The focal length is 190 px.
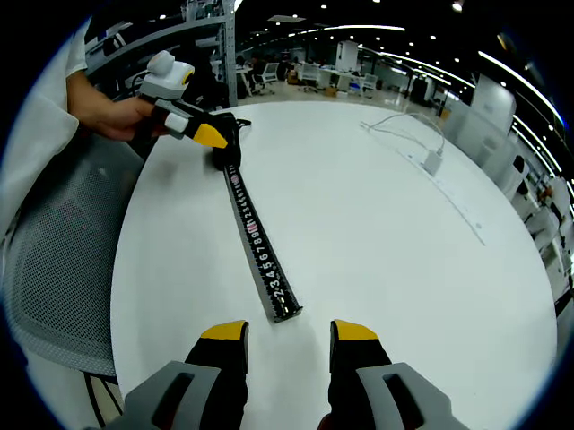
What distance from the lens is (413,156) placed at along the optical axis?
0.38m

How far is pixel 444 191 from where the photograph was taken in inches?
11.95

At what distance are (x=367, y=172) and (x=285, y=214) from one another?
0.584 ft

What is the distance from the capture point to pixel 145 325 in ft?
0.44

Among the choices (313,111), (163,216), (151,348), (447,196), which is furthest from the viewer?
(313,111)

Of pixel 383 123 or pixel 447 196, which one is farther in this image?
pixel 383 123

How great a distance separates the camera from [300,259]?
196 mm

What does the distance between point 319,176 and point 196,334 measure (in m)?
0.26

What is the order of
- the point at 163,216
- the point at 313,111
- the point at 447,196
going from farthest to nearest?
the point at 313,111
the point at 447,196
the point at 163,216

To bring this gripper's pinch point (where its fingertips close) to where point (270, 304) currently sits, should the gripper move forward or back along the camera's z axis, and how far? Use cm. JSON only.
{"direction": "forward", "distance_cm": 2.9}

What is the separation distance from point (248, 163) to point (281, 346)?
267 millimetres

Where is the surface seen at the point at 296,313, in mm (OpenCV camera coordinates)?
(6, 72, 150)

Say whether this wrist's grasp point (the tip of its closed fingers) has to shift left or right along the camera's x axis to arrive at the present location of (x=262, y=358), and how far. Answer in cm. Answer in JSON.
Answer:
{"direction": "left", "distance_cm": 2.7}

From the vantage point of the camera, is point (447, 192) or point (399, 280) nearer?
point (399, 280)

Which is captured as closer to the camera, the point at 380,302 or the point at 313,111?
the point at 380,302

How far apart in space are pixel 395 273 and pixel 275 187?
192 mm

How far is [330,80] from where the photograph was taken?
3.22 m

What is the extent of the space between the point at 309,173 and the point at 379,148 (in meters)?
0.22

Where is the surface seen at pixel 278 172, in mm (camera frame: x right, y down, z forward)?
(-17, -85, 284)

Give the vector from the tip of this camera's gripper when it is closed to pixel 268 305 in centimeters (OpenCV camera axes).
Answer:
(-2.3, 1.0, 3.8)

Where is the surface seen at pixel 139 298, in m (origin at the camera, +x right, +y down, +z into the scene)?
(-0.163, 0.078, 0.149)

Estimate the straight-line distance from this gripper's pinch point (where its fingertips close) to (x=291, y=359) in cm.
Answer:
5.2

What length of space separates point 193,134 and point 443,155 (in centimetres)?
68.2

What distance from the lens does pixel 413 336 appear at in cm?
14.3

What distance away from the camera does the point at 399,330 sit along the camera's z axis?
14.9 cm

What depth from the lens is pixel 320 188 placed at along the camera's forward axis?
0.27m

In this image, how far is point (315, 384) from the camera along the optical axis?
12.0cm
